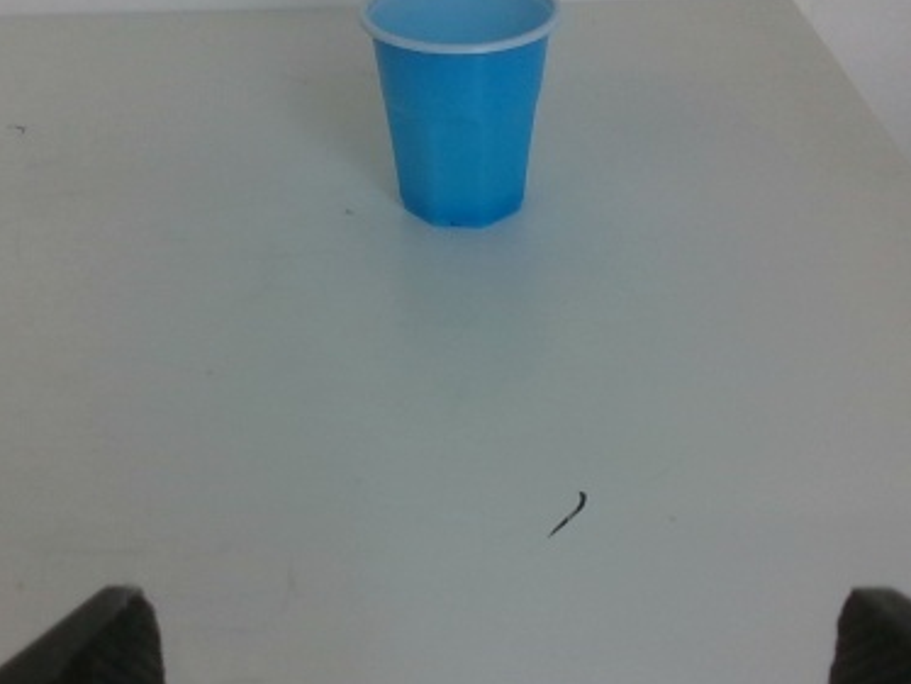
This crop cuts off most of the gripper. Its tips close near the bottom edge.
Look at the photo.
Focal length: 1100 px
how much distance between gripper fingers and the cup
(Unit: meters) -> 0.344 m
